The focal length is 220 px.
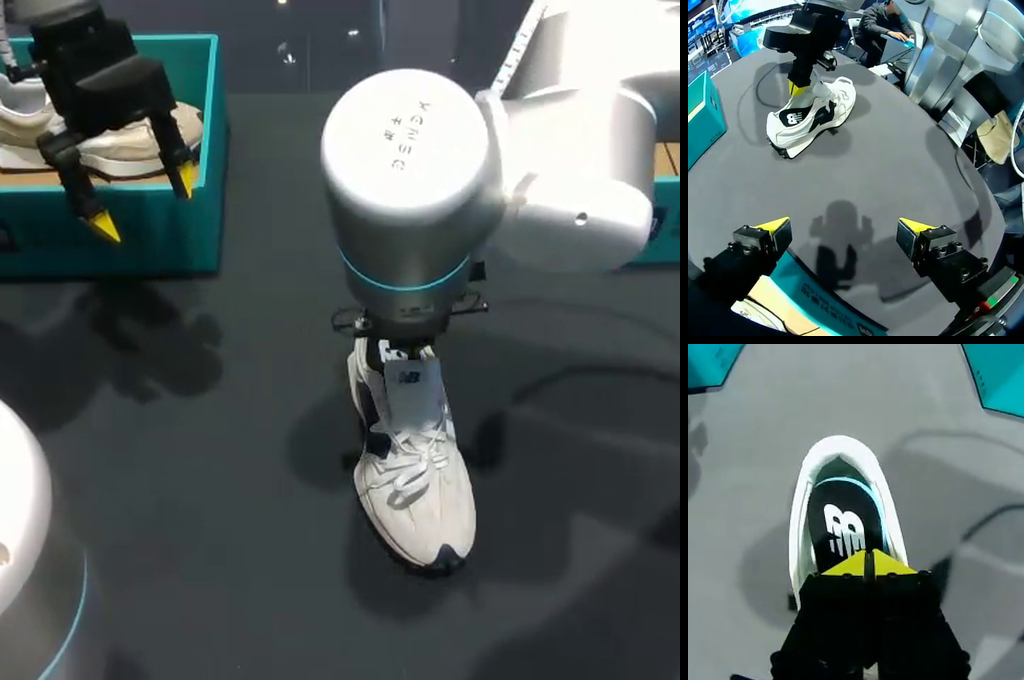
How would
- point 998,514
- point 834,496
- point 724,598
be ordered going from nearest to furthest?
point 834,496, point 724,598, point 998,514

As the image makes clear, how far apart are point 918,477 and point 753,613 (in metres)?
0.249

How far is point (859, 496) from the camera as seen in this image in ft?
0.496

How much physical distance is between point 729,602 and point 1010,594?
350 mm

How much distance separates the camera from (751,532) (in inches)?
9.14

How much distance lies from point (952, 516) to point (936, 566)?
0.203 ft

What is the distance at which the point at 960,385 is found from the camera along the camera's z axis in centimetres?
27.9

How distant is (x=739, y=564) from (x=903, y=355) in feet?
1.231

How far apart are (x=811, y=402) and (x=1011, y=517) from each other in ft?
1.021

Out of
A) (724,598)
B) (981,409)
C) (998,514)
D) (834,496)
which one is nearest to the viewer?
(834,496)

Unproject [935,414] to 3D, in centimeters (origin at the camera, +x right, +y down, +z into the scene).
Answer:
(10.7, -13.0, 26.7)

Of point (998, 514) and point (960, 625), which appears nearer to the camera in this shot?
point (960, 625)

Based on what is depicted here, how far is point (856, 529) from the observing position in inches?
6.26

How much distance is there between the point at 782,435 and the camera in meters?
0.251

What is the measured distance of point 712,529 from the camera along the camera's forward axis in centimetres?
22.9

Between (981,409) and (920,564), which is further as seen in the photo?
(981,409)

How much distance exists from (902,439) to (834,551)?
0.168 m

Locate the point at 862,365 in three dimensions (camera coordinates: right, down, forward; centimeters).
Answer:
(0.7, -21.1, 27.4)

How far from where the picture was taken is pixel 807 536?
16.0 cm

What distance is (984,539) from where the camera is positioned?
0.802 feet

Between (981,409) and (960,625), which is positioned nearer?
(960,625)

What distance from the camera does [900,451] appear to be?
256 mm

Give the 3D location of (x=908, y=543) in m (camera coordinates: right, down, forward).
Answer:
(0.057, 0.036, 0.240)
